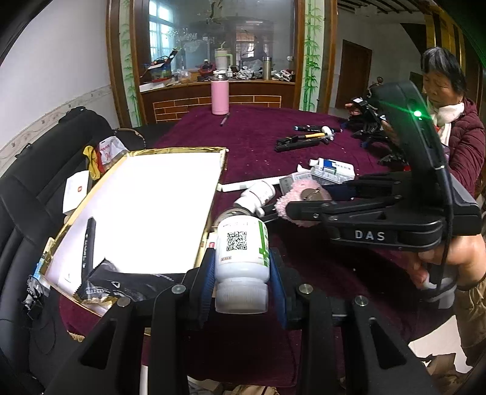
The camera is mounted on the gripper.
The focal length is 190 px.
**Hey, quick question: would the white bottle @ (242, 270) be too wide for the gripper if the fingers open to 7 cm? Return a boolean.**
False

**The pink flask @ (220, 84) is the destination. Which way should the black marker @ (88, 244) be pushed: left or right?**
Right

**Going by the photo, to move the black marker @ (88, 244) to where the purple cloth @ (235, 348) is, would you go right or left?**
Right

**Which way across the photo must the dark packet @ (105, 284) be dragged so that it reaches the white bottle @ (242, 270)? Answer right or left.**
Right

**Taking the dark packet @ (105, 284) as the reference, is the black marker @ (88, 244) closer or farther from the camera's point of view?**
Farther

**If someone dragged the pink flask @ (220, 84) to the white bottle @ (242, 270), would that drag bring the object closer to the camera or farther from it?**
Closer

